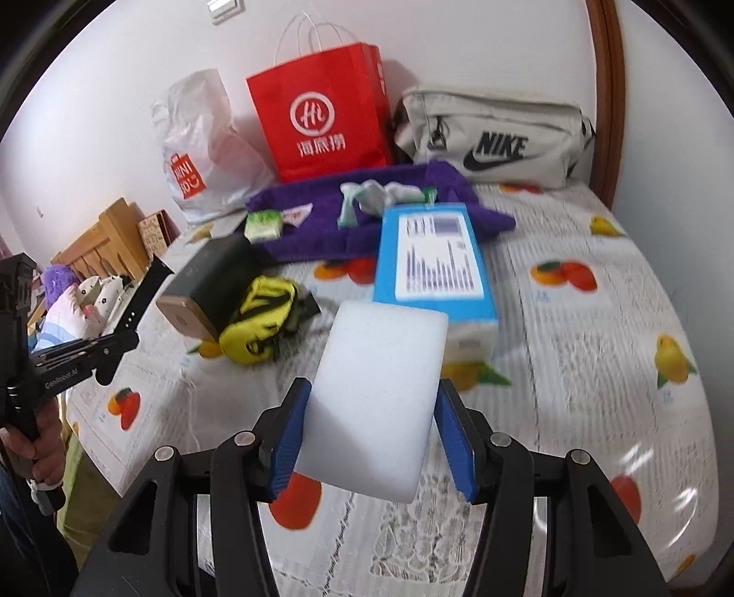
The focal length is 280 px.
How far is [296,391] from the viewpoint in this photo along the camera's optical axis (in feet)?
0.34

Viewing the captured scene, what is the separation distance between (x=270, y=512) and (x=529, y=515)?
185 millimetres

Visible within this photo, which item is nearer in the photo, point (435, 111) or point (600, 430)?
point (600, 430)

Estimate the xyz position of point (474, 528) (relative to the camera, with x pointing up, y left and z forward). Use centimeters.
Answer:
(-13.5, -6.4, 13.1)

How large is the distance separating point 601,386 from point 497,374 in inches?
3.82

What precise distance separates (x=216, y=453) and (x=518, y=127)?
0.53 meters

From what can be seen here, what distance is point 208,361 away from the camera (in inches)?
10.45

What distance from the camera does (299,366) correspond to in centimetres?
24.4

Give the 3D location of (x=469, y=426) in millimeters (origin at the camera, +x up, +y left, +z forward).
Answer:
(-37, -31, 83)

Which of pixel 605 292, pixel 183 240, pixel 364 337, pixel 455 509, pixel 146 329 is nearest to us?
pixel 364 337

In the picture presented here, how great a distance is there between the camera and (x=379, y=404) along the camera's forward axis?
104mm

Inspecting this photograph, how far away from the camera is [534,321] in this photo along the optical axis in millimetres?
230

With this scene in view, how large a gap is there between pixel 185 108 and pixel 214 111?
0.203 ft

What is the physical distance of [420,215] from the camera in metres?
0.27

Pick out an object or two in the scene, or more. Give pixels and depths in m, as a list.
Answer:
- blue tissue pack (430, 270): 0.212 m
- white sponge block (376, 400): 0.105 m
- fruit-print cover (596, 330): 0.206 m

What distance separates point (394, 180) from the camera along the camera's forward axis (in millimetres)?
451

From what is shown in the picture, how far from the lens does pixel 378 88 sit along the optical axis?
39.3 centimetres

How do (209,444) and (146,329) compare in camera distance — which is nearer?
(209,444)
